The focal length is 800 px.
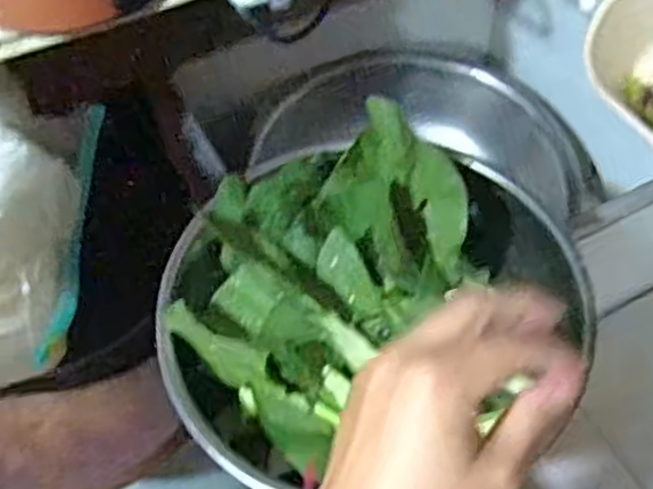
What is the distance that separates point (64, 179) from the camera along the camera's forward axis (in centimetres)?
55.2

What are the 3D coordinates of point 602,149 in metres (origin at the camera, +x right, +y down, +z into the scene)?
(0.329, -0.113, 0.939)

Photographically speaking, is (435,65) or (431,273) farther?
(435,65)

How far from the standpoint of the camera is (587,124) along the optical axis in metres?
0.941

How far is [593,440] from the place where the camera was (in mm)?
773

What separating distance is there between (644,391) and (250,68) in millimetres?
592

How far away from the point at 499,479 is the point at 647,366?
2.323 feet

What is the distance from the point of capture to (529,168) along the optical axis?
897 millimetres

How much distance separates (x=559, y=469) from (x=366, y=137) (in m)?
0.384

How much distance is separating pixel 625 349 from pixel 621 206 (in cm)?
28.9

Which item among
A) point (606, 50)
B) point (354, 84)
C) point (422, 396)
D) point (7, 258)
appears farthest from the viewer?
point (354, 84)

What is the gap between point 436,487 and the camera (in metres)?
0.286

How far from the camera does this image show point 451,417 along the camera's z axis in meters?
0.287

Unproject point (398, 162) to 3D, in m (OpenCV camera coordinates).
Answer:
(0.052, -0.059, 0.575)

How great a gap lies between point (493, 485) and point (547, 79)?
779 mm

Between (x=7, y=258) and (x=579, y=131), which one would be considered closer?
(x=7, y=258)

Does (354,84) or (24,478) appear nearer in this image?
(24,478)

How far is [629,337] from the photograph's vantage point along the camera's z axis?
93.4 centimetres

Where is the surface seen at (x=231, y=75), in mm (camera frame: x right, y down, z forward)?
(-104, -187, 892)

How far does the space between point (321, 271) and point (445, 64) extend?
1.648 feet

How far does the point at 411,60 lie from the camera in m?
0.957

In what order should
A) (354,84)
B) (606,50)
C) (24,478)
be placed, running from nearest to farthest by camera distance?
(24,478) < (606,50) < (354,84)

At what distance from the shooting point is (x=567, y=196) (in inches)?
34.08
